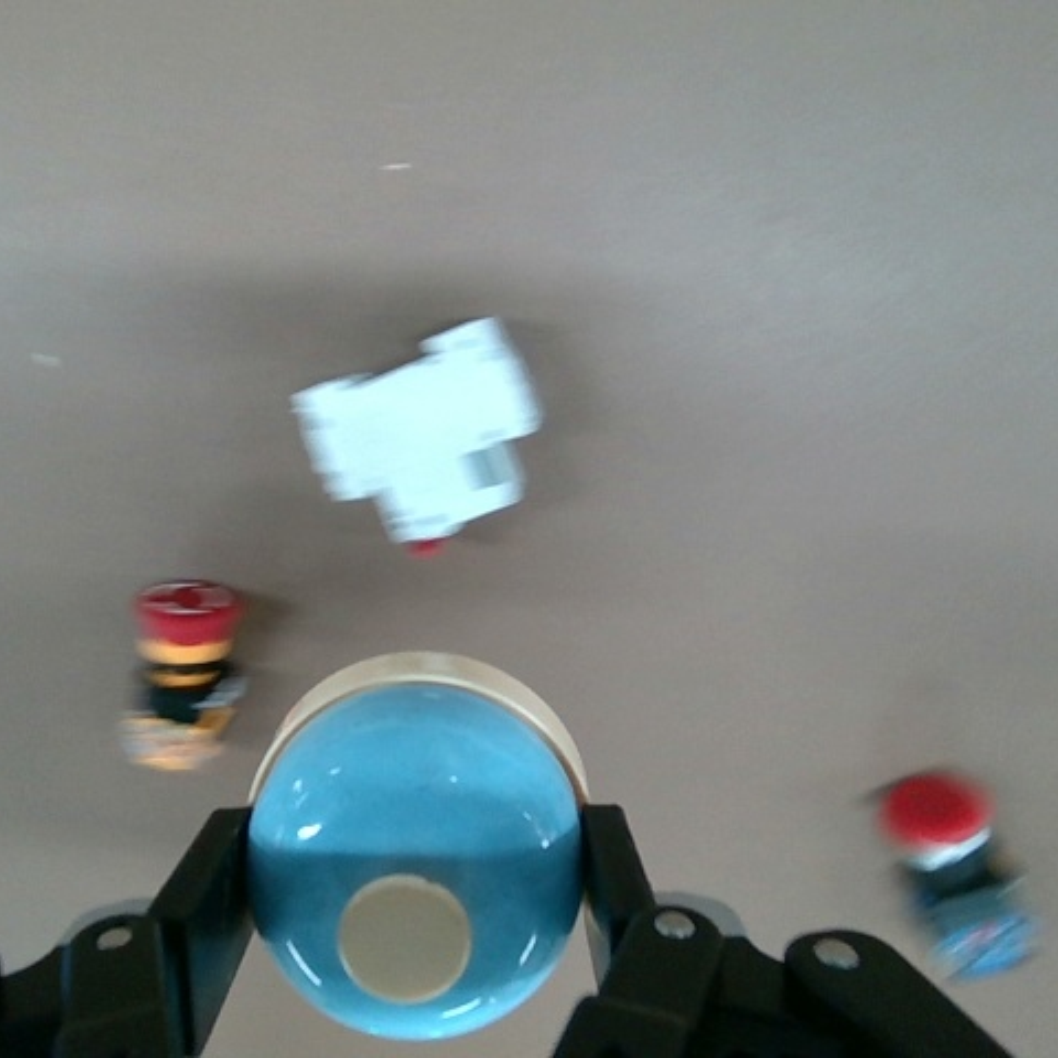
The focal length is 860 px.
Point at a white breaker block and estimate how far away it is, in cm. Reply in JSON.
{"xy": [419, 430], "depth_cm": 30.7}
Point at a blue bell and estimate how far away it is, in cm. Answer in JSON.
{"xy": [415, 849], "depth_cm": 12.5}
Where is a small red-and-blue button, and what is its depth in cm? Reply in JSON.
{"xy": [948, 865], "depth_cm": 33.5}
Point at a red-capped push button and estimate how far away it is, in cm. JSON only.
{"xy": [184, 668], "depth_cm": 35.2}
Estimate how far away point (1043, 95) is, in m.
0.29
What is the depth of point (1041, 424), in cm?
31.3
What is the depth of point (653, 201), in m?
0.31
